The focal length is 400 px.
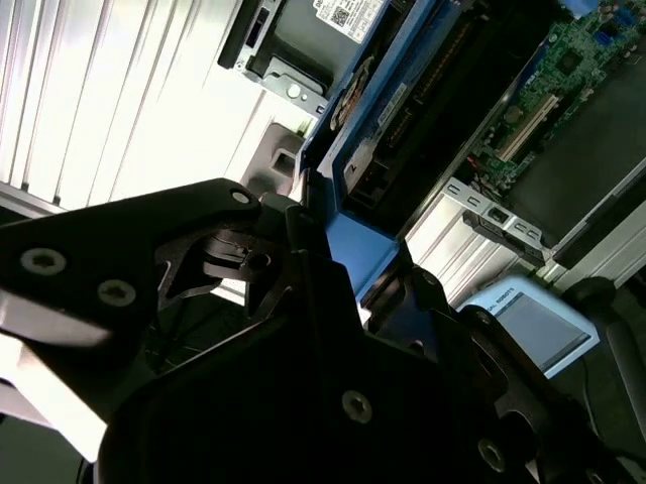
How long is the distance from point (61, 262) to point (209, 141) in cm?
44.6

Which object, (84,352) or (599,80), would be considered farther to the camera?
(599,80)

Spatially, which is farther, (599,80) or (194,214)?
(599,80)

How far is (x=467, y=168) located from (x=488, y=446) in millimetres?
296

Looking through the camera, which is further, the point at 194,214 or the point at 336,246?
the point at 336,246

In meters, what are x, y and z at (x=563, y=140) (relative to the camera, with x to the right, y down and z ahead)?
(0.275, -0.113, 0.449)

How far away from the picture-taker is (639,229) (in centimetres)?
55.8

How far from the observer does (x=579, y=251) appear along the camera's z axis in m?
0.367

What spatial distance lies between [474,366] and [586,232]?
337mm

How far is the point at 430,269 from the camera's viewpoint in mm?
589

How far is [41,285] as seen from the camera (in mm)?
62

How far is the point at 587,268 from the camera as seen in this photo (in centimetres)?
59.1

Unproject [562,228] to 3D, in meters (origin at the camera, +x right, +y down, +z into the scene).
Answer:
(0.228, -0.011, 0.375)

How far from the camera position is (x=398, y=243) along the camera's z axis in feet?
0.451

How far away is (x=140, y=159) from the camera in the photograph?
1.629ft

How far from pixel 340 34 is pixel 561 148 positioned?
1.001 feet

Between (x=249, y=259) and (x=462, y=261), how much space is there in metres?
0.524

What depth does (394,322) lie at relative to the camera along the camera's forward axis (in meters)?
0.121

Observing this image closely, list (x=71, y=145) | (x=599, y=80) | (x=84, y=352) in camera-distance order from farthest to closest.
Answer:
(x=71, y=145)
(x=599, y=80)
(x=84, y=352)

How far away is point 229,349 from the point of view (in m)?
0.072

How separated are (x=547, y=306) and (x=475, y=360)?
0.572m

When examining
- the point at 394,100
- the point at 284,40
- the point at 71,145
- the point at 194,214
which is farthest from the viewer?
the point at 71,145

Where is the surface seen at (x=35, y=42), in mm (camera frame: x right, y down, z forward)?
(-310, -214, 429)
